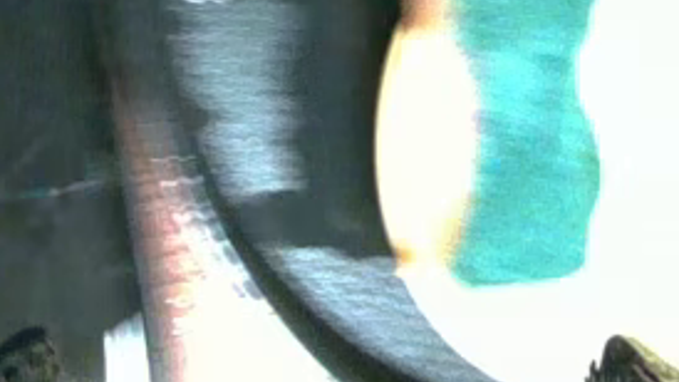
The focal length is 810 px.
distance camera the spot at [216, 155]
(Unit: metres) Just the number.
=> 0.236
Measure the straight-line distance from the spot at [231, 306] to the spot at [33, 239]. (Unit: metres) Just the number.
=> 0.062
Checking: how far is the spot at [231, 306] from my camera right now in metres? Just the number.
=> 0.250
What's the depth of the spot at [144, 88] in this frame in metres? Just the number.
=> 0.223
